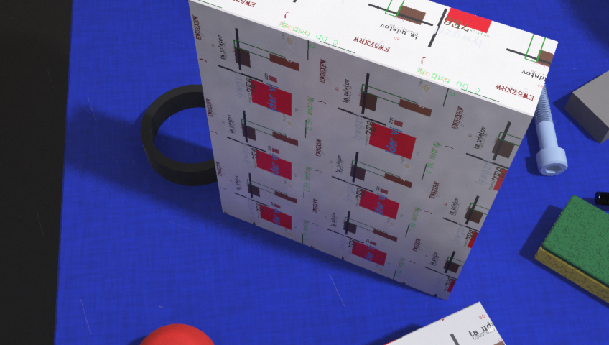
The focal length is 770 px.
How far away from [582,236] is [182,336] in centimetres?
32.7

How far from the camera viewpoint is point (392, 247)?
0.581 m

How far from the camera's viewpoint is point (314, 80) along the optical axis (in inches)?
17.70

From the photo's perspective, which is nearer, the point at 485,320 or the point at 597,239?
the point at 485,320

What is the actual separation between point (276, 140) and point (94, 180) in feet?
0.735

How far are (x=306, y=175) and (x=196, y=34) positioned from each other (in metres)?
0.137

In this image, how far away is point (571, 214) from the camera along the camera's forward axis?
24.81 inches

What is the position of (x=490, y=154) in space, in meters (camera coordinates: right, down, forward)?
(0.106, -0.010, 0.439)

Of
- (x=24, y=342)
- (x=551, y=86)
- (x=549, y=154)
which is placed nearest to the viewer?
(x=549, y=154)

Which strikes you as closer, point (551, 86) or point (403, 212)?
point (403, 212)

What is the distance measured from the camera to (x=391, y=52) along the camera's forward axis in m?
0.417

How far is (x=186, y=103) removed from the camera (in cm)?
70.6

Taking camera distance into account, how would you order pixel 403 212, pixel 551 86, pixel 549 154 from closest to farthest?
pixel 403 212 → pixel 549 154 → pixel 551 86

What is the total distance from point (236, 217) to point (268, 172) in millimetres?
102

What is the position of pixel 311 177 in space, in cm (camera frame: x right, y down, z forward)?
(0.5, 0.3, 54.4)

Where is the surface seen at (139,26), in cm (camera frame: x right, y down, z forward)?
(-16.4, -14.6, 76.4)

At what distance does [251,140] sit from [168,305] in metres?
0.166

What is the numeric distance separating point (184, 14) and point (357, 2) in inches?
14.76

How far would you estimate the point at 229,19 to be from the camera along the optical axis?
436 mm

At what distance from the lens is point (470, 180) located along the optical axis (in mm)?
467

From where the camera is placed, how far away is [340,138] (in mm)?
488

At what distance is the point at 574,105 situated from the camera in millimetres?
705

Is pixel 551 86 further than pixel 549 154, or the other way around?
pixel 551 86
